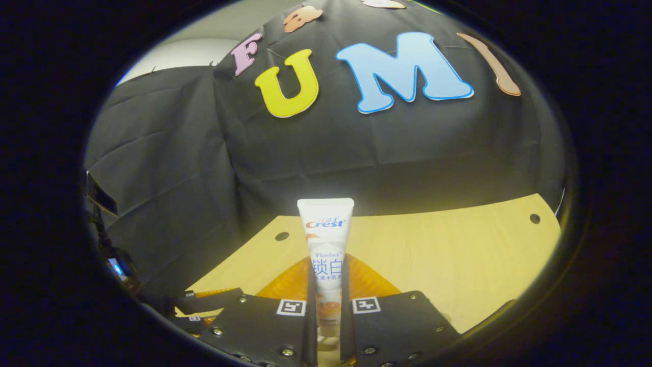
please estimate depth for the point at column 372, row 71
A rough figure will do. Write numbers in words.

Thirty-five centimetres.

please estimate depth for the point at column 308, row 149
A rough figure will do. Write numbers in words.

Fifty-eight centimetres.

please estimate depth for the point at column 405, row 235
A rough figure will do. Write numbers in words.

Thirty-nine centimetres.

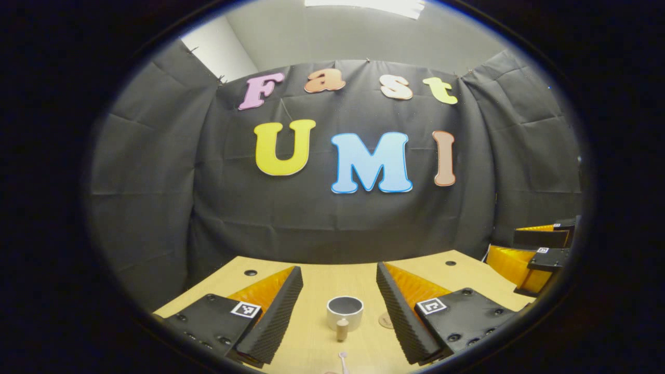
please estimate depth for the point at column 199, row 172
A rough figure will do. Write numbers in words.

Seventy-five centimetres.

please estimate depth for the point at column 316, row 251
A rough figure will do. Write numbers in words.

Seventy-four centimetres.

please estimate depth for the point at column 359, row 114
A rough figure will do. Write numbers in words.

Seventy-five centimetres.

